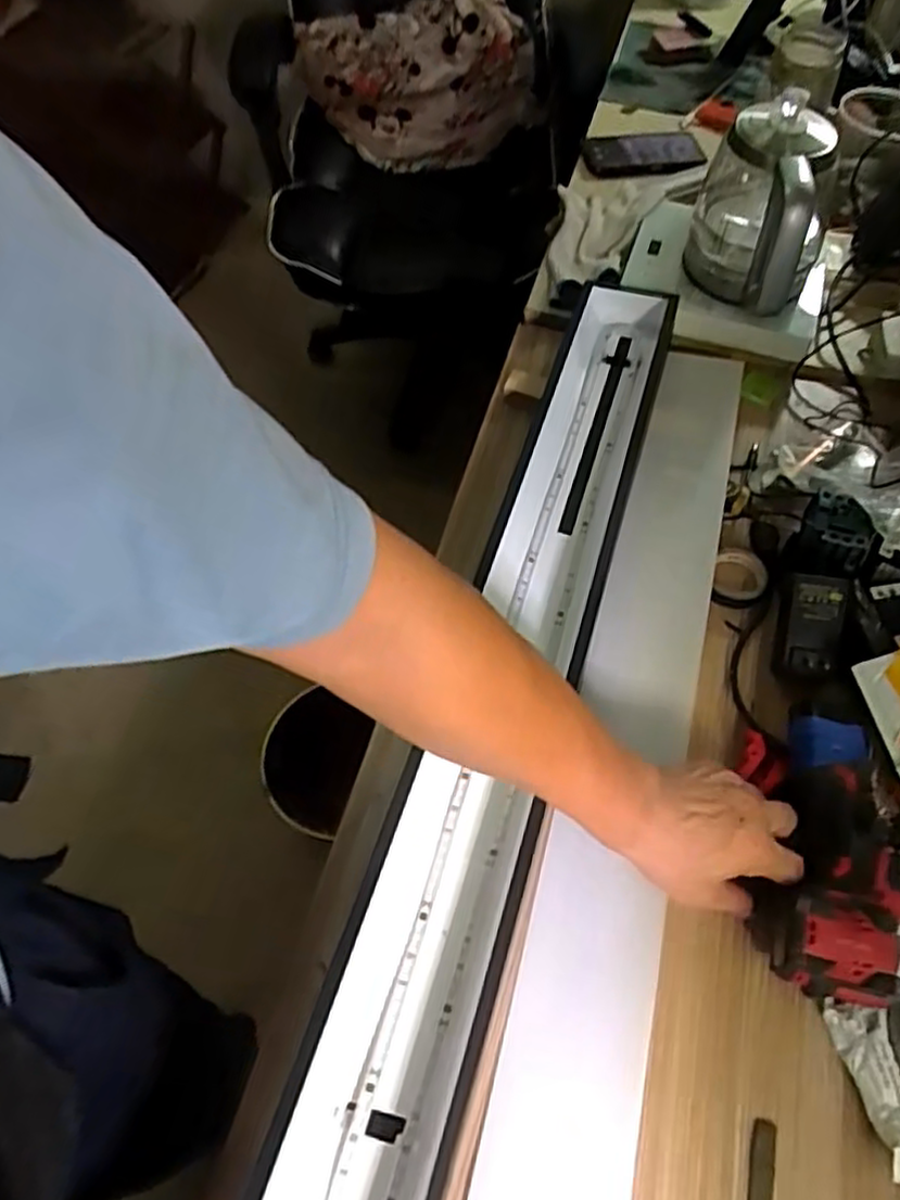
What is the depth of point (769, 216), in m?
0.723
